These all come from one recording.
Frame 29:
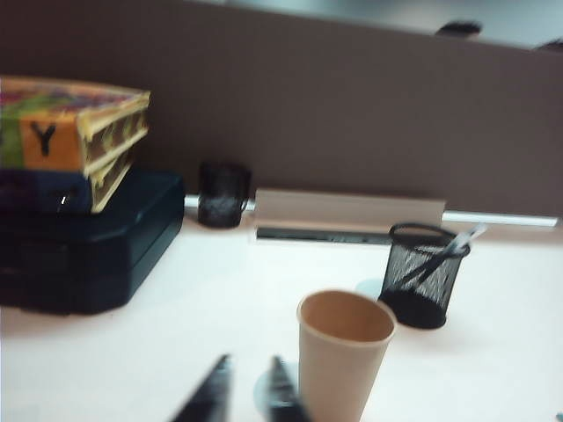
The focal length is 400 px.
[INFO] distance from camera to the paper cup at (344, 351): 28 centimetres
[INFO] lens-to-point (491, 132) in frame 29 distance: 77 centimetres
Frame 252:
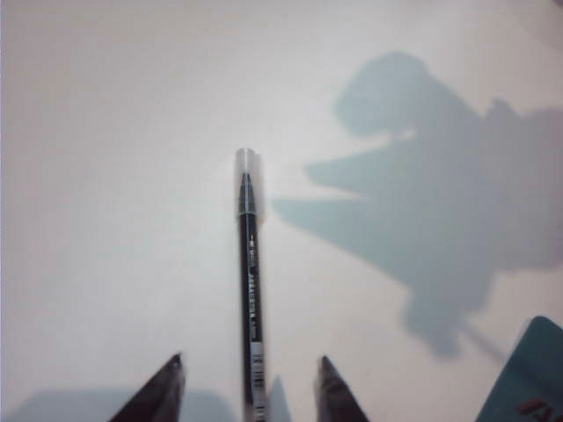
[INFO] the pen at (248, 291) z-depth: 16 centimetres
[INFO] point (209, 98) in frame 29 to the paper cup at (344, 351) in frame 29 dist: 52 centimetres
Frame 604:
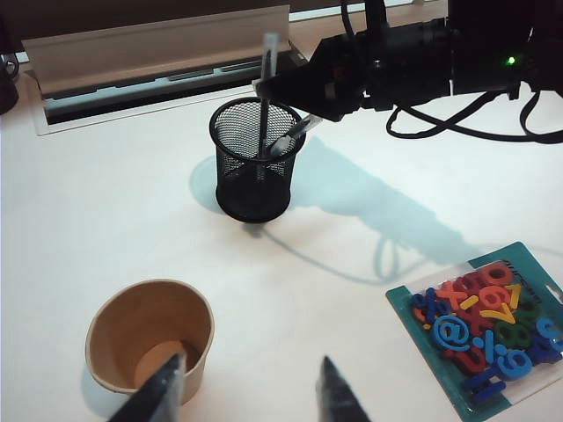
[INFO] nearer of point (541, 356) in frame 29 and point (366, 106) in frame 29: Point (541, 356) in frame 29
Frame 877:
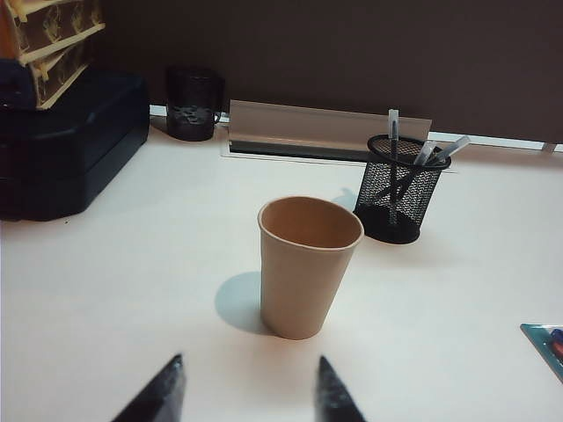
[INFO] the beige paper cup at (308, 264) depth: 26 centimetres
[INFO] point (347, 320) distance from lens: 34 centimetres
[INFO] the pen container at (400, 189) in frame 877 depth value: 42 centimetres
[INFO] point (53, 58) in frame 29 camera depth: 62 centimetres
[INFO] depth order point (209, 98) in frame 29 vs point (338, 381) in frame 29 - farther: Point (209, 98) in frame 29
